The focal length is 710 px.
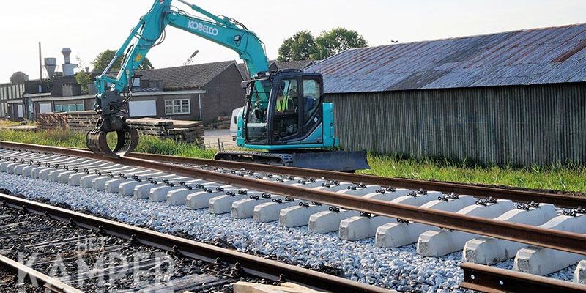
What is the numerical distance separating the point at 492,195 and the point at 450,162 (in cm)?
1154

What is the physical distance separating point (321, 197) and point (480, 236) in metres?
2.46

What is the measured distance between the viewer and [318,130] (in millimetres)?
17734

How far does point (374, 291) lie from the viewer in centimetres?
584

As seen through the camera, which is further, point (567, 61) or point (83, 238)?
point (567, 61)

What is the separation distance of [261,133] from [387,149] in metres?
7.34

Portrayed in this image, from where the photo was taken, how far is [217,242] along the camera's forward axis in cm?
869

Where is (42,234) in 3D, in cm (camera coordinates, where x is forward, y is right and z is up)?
(973, -346, -121)

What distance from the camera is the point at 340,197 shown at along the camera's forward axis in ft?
28.7

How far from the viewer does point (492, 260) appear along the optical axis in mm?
6699

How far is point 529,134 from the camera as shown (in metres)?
19.5

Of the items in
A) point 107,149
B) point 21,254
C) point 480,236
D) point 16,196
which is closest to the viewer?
point 480,236

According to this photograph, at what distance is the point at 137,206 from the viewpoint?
1118 centimetres

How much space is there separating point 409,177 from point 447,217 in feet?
29.3

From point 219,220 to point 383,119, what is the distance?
48.5 feet

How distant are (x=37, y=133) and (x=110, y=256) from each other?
2760cm

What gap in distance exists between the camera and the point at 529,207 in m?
7.95

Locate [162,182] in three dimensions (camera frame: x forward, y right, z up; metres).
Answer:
(12.71, -2.35, -0.64)

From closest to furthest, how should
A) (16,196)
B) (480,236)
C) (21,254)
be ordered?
(480,236) → (21,254) → (16,196)

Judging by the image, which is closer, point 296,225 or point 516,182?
point 296,225

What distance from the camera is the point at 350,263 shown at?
7.16 m

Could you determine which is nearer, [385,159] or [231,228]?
[231,228]

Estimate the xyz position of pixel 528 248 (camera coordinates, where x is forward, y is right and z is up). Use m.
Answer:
(6.46, 2.15, -0.93)
